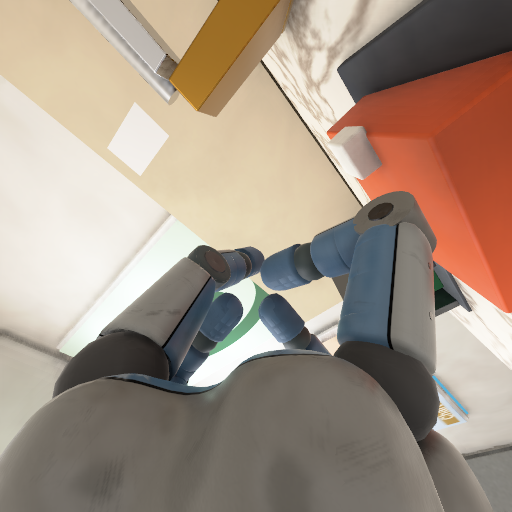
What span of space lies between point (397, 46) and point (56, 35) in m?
0.763

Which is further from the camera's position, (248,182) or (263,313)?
(248,182)

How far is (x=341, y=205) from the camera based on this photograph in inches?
27.52

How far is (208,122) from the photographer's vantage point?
1.881 feet

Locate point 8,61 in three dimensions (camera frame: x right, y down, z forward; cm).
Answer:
(-60.7, -47.7, 50.5)

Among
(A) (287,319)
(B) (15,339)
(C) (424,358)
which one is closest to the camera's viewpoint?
(C) (424,358)

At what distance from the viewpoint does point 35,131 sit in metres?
0.693

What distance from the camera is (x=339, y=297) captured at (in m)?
0.918

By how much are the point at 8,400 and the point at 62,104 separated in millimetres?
1506

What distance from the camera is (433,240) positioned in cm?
7.2

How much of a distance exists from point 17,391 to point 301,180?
1810 mm

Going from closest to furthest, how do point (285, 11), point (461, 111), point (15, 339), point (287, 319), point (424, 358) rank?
1. point (424, 358)
2. point (461, 111)
3. point (287, 319)
4. point (285, 11)
5. point (15, 339)

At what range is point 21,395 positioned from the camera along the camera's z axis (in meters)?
1.127

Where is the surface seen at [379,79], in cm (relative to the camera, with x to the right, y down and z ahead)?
(9.7, -13.8, 16.2)

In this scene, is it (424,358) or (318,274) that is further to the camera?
(318,274)

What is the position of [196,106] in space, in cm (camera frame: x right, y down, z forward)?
(-5.9, -14.9, 20.6)

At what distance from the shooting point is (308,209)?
0.706 m

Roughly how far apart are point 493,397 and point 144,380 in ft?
9.120

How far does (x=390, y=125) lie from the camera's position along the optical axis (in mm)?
111

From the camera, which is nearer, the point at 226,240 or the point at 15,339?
the point at 226,240

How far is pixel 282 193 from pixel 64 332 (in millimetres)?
1498

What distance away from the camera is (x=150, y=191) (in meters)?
0.671

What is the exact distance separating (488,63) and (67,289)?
1.457 meters
